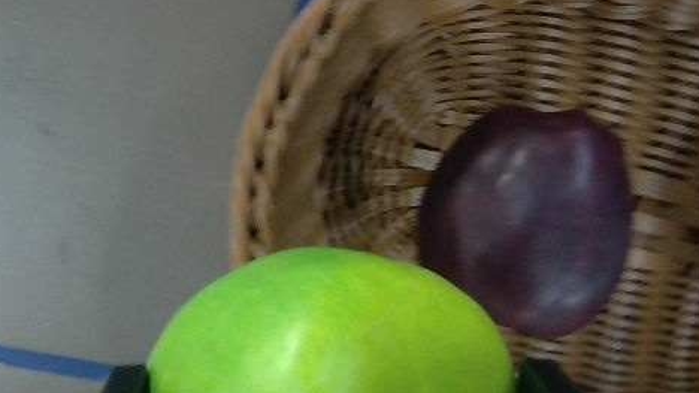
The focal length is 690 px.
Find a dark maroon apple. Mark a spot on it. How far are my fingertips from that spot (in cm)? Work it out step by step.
Where the fingertips would meet: at (330, 386), depth: about 16.0 cm
Dark maroon apple: at (526, 202), depth: about 25.2 cm
Forward = object depth - fingertip depth = 25.2 - 16.0 = 9.2 cm
Right of the fingertips: about 7.8 cm
Down from the fingertips: about -3.4 cm
Straight-line distance = sqrt(forward^2 + right^2 + down^2) = sqrt(9.2^2 + 7.8^2 + (-3.4)^2) = 12.5 cm
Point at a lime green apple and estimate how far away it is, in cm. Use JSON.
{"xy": [324, 371], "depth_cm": 14.1}
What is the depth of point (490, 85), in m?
0.307
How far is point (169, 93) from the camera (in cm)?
31.6
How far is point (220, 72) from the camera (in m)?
0.314
